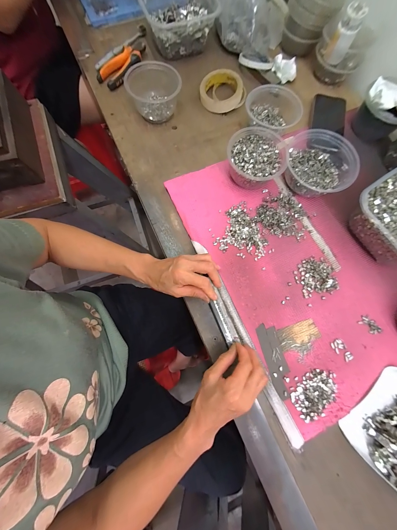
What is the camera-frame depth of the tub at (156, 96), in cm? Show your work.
Edge pixels: (153, 61), (153, 123)
Physical span across the view ≈ 13.9 cm
Apparent span = 123 - 61 = 62 px
Focal length ≈ 200 px
Distance = focal length × physical span / apparent span = 200 × 13.9 / 62 = 44.8 cm
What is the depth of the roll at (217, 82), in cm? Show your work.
Edge pixels: (199, 92), (245, 92)
Physical span across the view ≈ 11.1 cm
Apparent span = 245 - 199 = 46 px
Distance = focal length × physical span / apparent span = 200 × 11.1 / 46 = 48.3 cm
